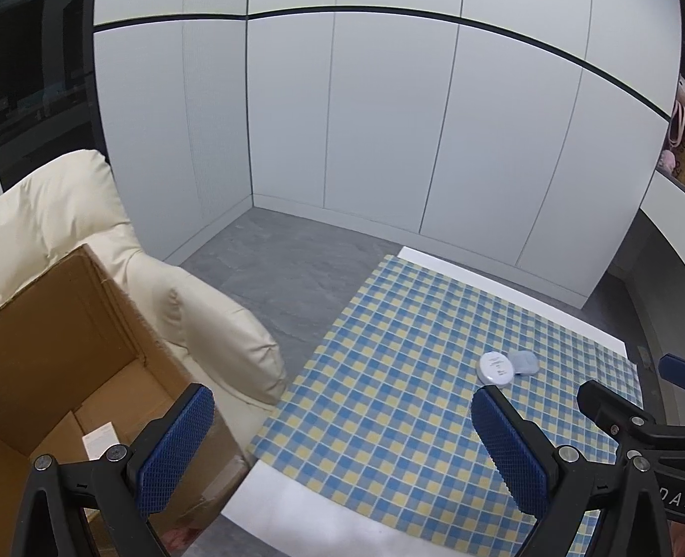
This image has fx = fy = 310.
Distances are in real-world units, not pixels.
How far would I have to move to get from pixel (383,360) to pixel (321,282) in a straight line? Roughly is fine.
81 cm
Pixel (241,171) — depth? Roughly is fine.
142 cm
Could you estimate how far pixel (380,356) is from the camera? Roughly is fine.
40 cm
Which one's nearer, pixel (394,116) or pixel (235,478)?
pixel (235,478)
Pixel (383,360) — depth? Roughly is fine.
39 cm
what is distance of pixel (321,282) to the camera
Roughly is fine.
119 cm
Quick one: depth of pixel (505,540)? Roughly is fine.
21 cm
